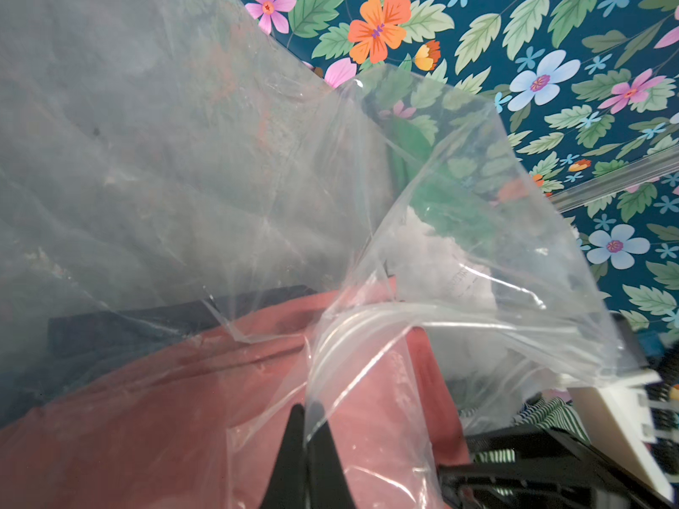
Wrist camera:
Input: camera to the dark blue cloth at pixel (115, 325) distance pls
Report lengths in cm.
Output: 14.2
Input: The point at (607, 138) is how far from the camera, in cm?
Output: 56.9
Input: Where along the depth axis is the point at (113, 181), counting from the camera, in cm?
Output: 16.1
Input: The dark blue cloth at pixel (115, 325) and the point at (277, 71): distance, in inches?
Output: 11.4
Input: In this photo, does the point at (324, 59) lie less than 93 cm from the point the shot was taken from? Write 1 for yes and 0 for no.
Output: 1
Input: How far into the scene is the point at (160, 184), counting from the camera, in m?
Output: 0.181
